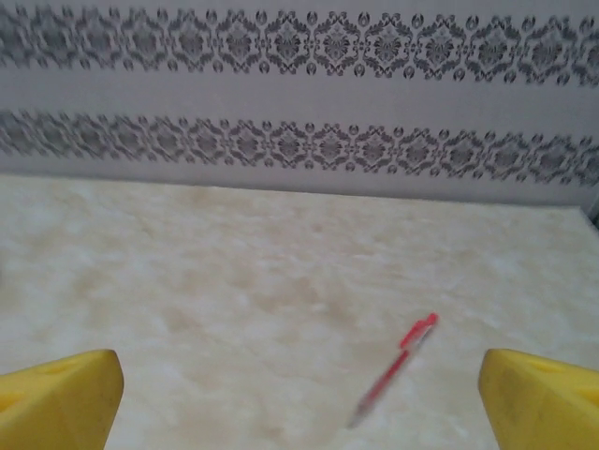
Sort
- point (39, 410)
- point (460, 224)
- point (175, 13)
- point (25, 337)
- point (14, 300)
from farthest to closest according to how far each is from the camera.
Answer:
point (460, 224) → point (175, 13) → point (14, 300) → point (25, 337) → point (39, 410)

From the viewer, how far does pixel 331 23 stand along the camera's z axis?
423 millimetres

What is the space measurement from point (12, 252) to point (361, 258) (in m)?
0.431

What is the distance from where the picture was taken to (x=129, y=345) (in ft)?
1.153

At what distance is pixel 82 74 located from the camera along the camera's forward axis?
489 millimetres

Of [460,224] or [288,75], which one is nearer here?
[288,75]

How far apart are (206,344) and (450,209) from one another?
14.78 inches

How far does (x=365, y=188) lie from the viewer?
1.806 feet

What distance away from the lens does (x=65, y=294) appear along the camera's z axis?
400 mm

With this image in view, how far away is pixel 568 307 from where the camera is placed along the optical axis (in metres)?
0.387

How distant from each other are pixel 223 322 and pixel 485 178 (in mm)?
408

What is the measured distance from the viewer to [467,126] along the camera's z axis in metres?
0.478

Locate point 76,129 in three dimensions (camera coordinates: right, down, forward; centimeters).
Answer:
(-33.1, -14.7, 54.1)

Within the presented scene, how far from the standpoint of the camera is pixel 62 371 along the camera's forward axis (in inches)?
3.03

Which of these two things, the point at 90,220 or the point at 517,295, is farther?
the point at 90,220

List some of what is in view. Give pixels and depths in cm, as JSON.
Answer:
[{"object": "red pen", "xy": [393, 369], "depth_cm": 32.8}]

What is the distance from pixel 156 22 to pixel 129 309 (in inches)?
13.35

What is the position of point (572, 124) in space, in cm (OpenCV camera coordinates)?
(34.6, -13.3, 46.2)
